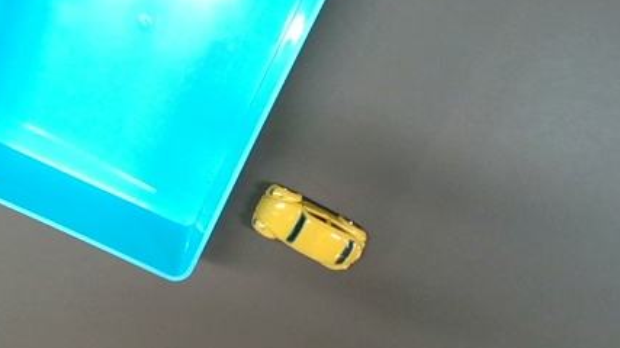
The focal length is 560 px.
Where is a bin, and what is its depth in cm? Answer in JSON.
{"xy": [57, 199], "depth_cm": 46.7}
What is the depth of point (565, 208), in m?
0.52
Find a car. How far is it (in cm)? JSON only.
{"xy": [310, 228], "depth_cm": 49.4}
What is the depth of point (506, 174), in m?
0.51
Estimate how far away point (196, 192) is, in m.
0.52
